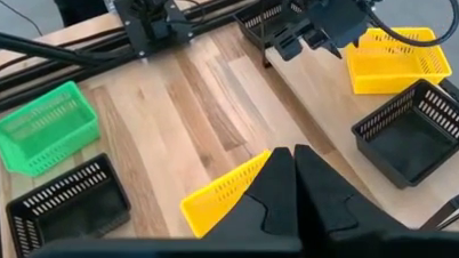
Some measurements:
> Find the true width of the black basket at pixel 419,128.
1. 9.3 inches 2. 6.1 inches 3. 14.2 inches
2. 6.1 inches
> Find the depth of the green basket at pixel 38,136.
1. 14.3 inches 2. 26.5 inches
2. 26.5 inches
